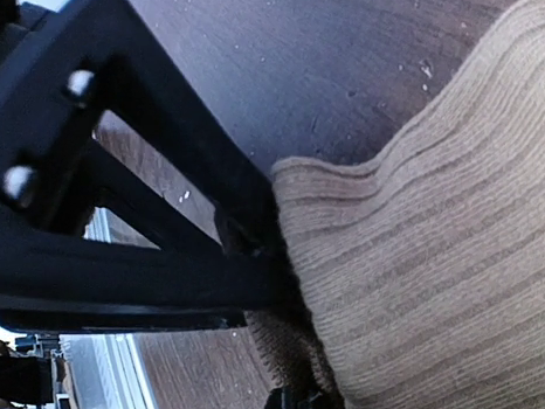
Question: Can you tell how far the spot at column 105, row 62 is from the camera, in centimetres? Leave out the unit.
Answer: 6.8

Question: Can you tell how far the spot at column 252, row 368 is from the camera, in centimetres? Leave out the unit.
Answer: 12.4

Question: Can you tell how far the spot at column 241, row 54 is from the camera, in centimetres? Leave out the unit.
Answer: 14.2

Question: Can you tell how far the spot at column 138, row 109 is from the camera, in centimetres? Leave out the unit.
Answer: 7.9

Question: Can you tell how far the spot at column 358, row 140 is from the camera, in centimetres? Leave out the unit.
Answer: 9.2

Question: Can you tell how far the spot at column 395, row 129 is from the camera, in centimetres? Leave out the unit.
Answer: 8.3

